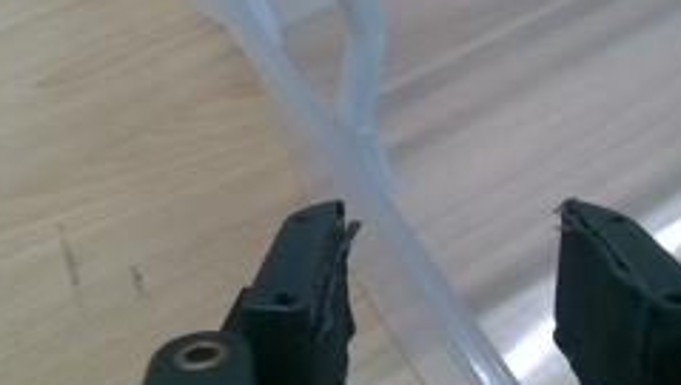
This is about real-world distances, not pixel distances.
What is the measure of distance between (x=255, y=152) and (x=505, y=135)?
102 mm

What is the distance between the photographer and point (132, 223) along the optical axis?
245mm

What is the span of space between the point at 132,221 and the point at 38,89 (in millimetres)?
91

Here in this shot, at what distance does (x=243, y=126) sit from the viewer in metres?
0.265

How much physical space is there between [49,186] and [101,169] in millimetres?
21

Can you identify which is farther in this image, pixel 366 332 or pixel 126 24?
pixel 126 24

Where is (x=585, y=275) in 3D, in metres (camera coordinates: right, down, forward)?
(0.037, 0.012, 0.089)

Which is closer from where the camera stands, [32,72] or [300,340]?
[300,340]

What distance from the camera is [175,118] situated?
0.272 meters

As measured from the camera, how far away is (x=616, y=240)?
3.36 inches

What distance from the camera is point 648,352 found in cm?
7.1

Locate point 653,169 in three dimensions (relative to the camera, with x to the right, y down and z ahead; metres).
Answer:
(0.121, -0.009, 0.229)

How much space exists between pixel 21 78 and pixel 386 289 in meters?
0.200

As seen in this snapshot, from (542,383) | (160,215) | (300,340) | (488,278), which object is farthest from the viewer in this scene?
(160,215)

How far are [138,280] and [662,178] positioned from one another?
0.200 metres

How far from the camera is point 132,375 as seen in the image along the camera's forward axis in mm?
211

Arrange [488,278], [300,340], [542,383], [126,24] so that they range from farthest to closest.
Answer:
[126,24] → [488,278] → [542,383] → [300,340]

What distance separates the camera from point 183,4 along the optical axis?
312 mm

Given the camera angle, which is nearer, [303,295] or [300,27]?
[303,295]

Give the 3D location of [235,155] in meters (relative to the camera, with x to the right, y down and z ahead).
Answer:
(-0.042, -0.015, 0.257)

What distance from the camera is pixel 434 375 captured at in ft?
0.645

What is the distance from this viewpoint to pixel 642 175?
0.747 ft

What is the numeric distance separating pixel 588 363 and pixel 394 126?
0.176 m
